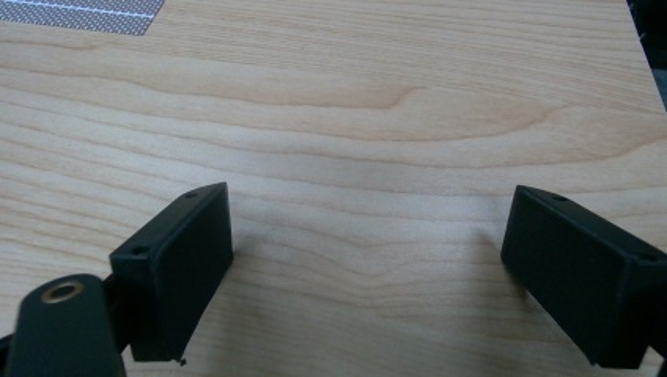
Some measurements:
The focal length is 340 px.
Operator: Depth reading at the spot at pixel (458,69)? Answer in a sentence.
Robot: Seen from the camera, the spot at pixel (458,69) lies at a depth of 18.1 cm.
Operator: How far is the spot at pixel (409,16) from the spot at pixel (458,69)? Reply in plain English.
Robot: Straight-line distance, the spot at pixel (409,16) to the spot at pixel (458,69): 4.8 cm.
Operator: How far back from the lens is the spot at pixel (315,187)? Answer in a sentence.
Robot: The spot at pixel (315,187) has a depth from the camera of 15.0 cm.
Operator: For this image, determine the depth of the spot at pixel (324,76). Answer in a sentence.
Robot: Along the camera's viewing axis, the spot at pixel (324,76) is 17.9 cm out.
Operator: Is the spot at pixel (269,80) or the spot at pixel (224,179) the nearer one? Answer in a sentence.
Robot: Out of the spot at pixel (269,80) and the spot at pixel (224,179), closest to the camera is the spot at pixel (224,179).
Operator: How far apart, point to point, are the spot at pixel (224,179) and the spot at pixel (269,80)? Answer in a sentence.
Robot: Measured point to point, the spot at pixel (224,179) and the spot at pixel (269,80) are 6.0 cm apart.
Operator: between the spot at pixel (409,16) and the spot at pixel (260,247) which is further from camera
Answer in a sentence.
Robot: Of the spot at pixel (409,16) and the spot at pixel (260,247), the camera is farther from the spot at pixel (409,16).
Operator: The spot at pixel (324,76) is how far from the spot at pixel (260,247)? Answer in a sentence.
Robot: The estimated distance from the spot at pixel (324,76) to the spot at pixel (260,247) is 9.6 cm.
